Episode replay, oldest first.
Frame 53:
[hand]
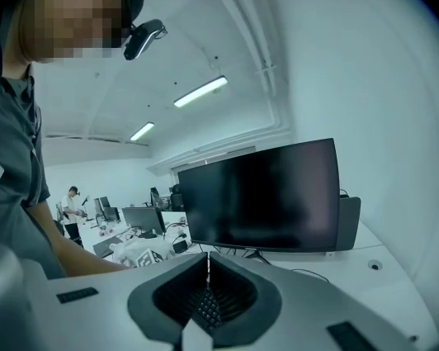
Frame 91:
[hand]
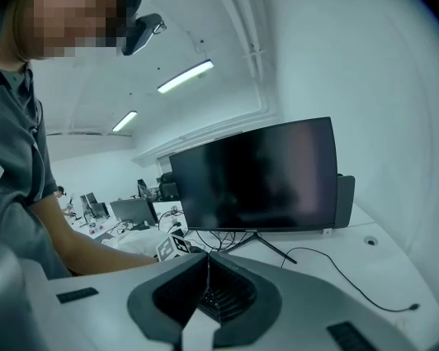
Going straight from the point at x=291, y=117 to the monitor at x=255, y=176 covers 2.33 m.
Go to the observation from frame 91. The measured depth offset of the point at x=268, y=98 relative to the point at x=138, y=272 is 2.60 m.
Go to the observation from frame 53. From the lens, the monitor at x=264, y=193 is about 0.40 m away.
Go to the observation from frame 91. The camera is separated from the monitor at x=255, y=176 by 0.41 m.
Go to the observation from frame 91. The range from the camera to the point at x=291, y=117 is 2.09 m.
